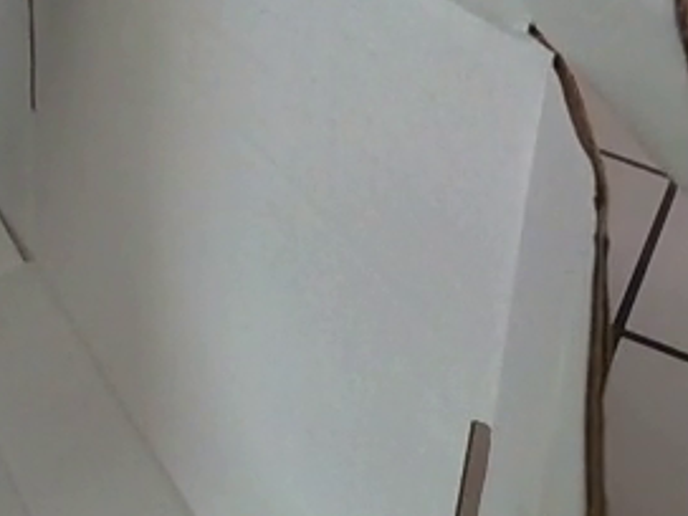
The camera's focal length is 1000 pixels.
So how far away from us is the spot at pixel x=355, y=208 in this picture? Answer: About 14.3 cm.
Which is the closer of the two, the spot at pixel x=150, y=97 or the spot at pixel x=249, y=145? Answer: The spot at pixel x=249, y=145 is nearer the lens.
Could you check if the spot at pixel x=213, y=244 is closer to the camera than 50 cm? Reply YES or NO. Answer: YES
the depth at the spot at pixel x=345, y=497? Answer: Roughly 16.8 cm from the viewpoint.
Tell me the distance between the camera and the spot at pixel x=147, y=466. Answer: Approximately 25.2 cm.
Depth of the spot at pixel x=216, y=233 from the viewer? Answer: Maybe 18.6 cm.
